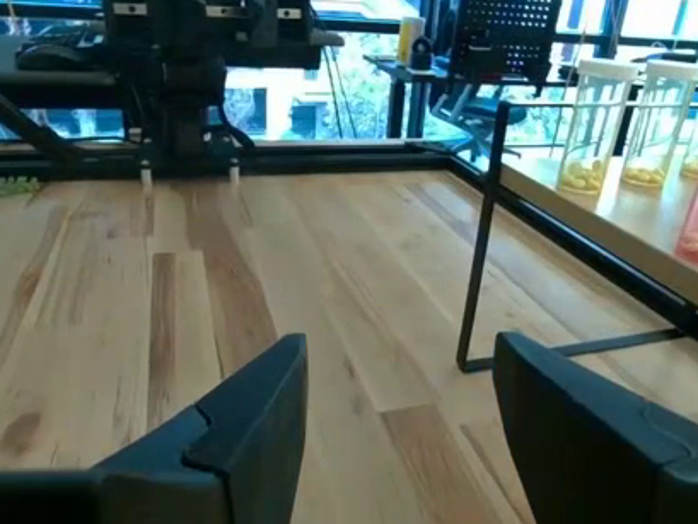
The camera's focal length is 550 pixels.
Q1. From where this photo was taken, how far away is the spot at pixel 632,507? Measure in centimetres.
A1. Around 6.2 cm.

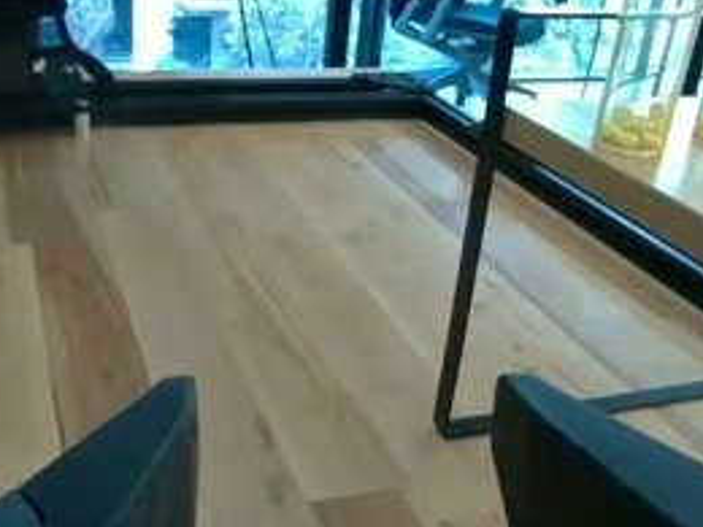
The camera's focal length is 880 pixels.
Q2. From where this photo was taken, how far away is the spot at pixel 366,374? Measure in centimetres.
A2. Around 42.4 cm.

